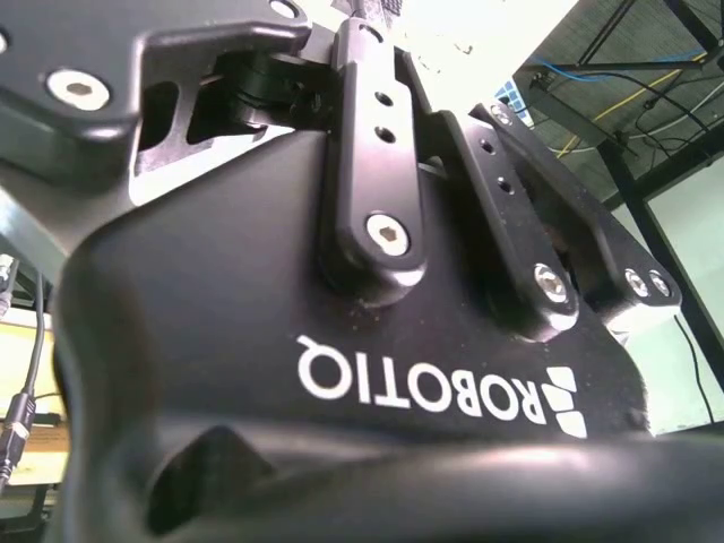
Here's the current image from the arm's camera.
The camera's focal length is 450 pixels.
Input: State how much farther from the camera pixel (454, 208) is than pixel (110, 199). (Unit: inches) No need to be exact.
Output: Approximately 1in
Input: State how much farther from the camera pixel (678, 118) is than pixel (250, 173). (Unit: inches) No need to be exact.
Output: Approximately 48in
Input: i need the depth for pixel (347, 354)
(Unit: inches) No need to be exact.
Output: Approximately 3in
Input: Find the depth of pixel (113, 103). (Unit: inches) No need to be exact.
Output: Approximately 3in
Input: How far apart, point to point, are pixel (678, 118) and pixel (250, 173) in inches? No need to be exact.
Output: Approximately 64in
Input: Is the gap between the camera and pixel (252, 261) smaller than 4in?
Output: Yes
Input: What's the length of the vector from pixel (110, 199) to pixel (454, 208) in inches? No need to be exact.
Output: Approximately 3in
